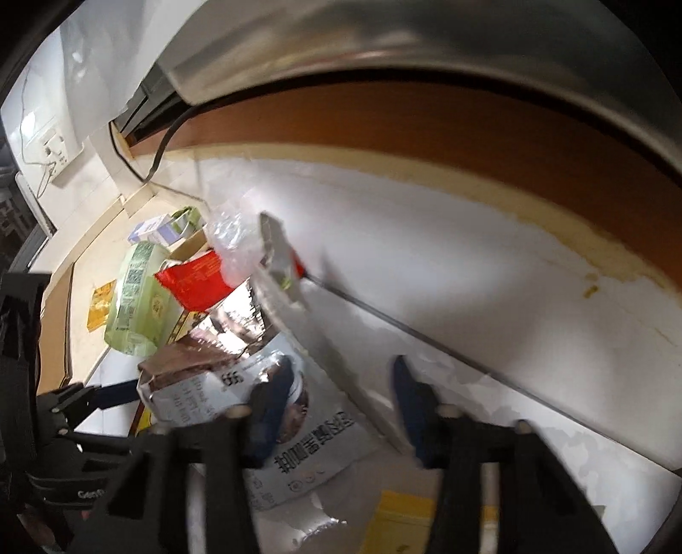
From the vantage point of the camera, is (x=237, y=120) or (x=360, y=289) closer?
(x=237, y=120)

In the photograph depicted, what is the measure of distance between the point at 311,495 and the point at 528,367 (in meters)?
0.144

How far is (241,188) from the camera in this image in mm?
182

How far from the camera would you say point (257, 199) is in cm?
17.8

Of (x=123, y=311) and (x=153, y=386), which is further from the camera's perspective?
(x=123, y=311)

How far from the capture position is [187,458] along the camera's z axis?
65 mm

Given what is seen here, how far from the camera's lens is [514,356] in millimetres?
116

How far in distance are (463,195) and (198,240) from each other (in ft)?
0.755

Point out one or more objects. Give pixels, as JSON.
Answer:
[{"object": "silver pouch", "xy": [299, 431]}]

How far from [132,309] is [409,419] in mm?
229

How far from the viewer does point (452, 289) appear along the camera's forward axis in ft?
0.384

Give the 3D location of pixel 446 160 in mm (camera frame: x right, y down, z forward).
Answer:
(33, -43, 71)

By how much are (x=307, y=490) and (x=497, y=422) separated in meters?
0.118

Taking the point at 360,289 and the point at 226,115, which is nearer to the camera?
the point at 226,115

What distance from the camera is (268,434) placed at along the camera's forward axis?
74 mm

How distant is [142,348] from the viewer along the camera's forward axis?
19.9 cm

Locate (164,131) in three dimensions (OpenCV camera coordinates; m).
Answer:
(-0.188, -0.172, 0.189)

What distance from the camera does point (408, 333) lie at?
17.1cm
